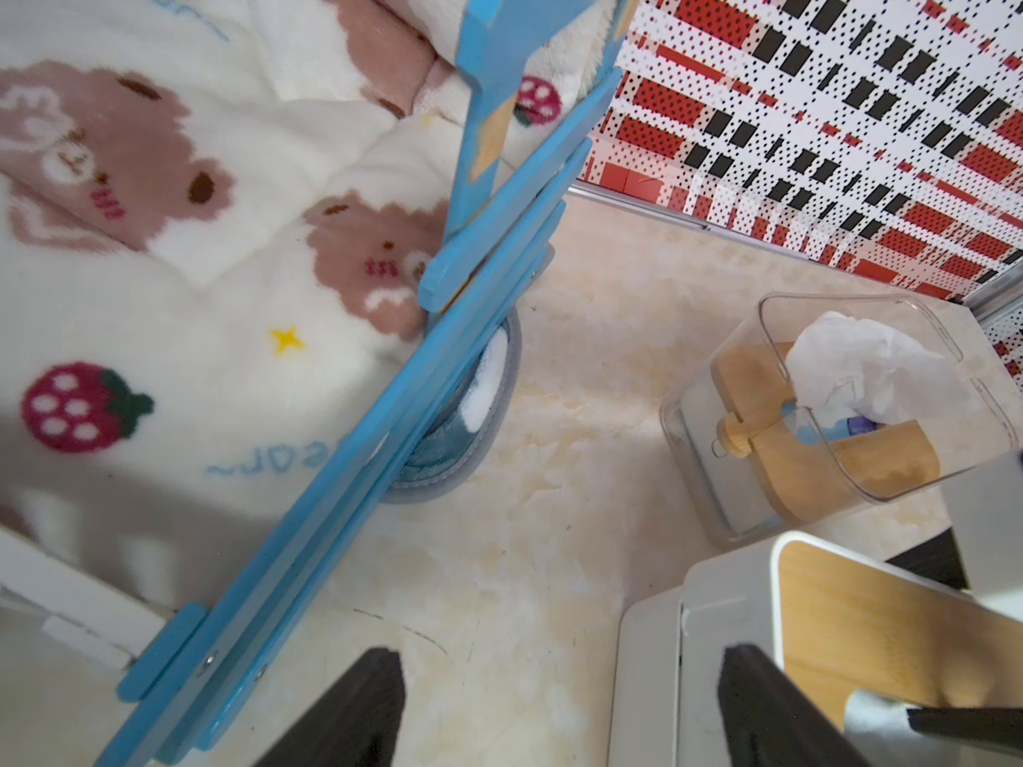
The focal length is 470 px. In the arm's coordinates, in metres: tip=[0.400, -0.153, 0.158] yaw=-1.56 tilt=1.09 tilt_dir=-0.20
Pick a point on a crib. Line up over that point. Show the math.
Crib: pixel (197, 655)
Going straight down, the gripper lands at: (438, 711)
Offset right in the image: about -0.074 m
Offset up in the image: about 0.005 m
Image right, in the arm's axes = (cos(yaw), sin(yaw)) = (cos(-1.56), sin(-1.56)) = (0.011, -1.000)
Image up, in the arm's axes = (-sin(yaw), cos(yaw)) = (1.000, 0.011)
Move = offset right * image right + offset up * image up = -0.074 * (0.011, -1.000) + 0.005 * (1.000, 0.011) = (0.004, 0.074) m
Target = tip + move = (0.400, -0.153) + (0.004, 0.074) = (0.404, -0.079) m
Length of the move = sqrt(0.004^2 + 0.074^2) = 0.074 m
Lined up to begin with (within 0.02 m)? 0.074 >= 0.02, so no
